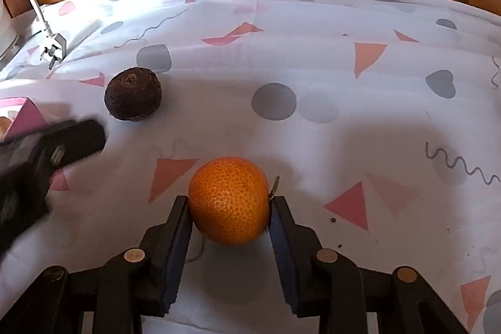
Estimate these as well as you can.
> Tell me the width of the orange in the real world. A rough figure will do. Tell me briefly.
The orange is approximately 33 mm in width.
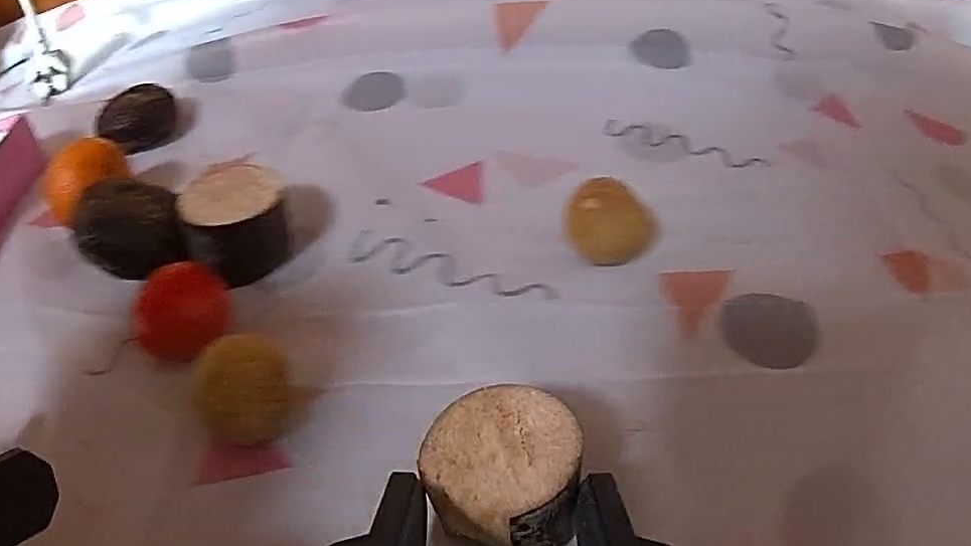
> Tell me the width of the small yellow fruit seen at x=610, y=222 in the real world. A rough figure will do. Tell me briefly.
The small yellow fruit seen at x=610, y=222 is approximately 25 mm in width.
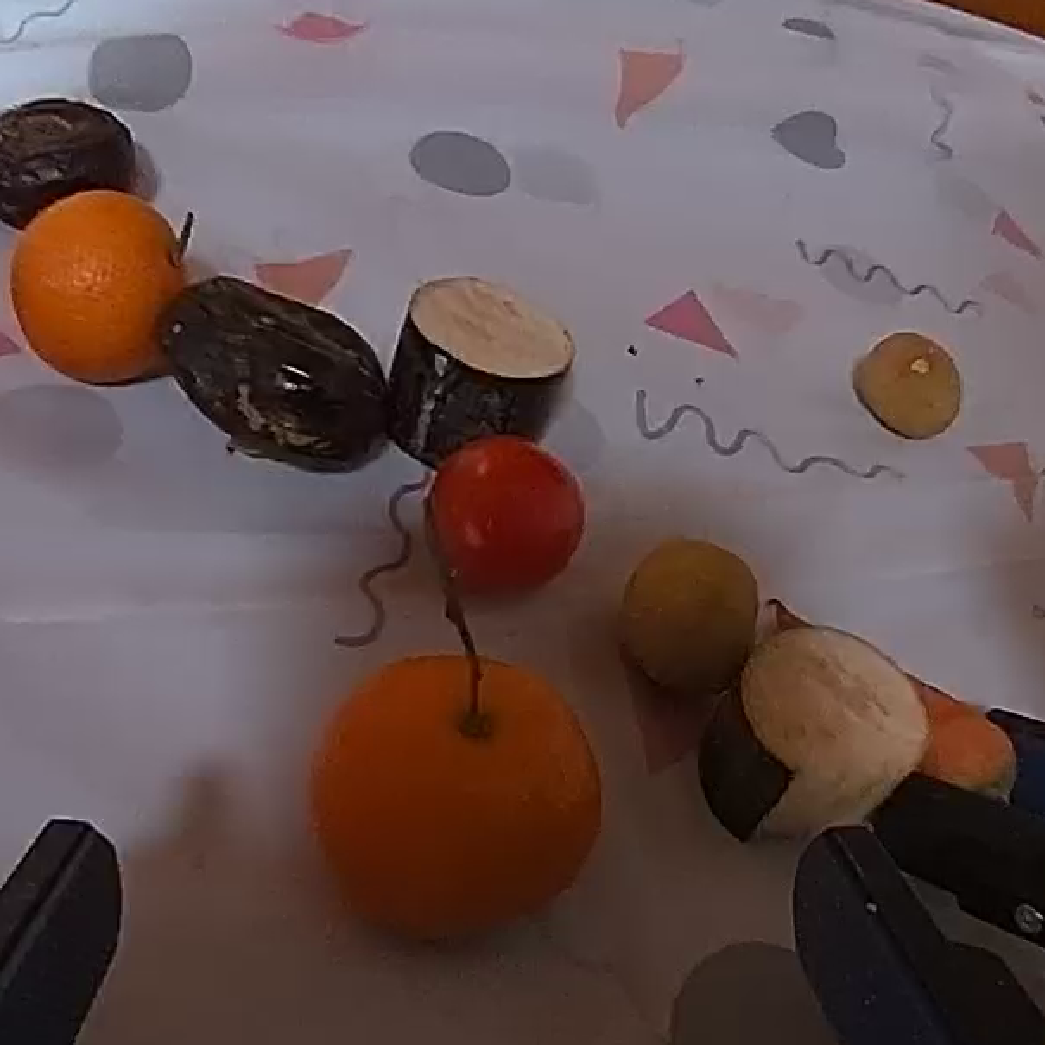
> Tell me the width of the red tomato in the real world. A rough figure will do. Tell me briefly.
The red tomato is approximately 28 mm in width.
